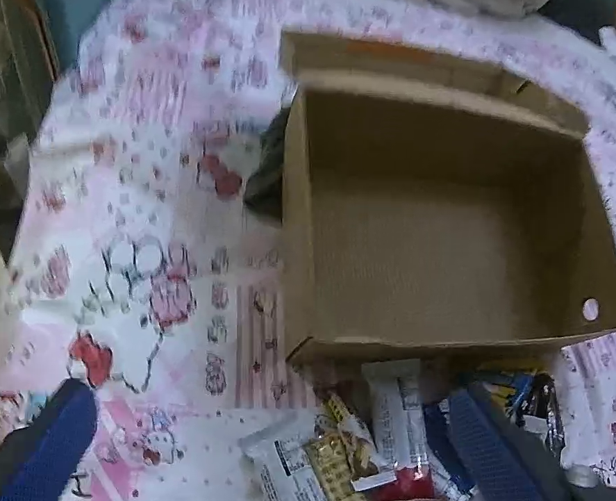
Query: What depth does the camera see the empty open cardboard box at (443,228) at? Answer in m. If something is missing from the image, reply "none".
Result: 0.390 meters
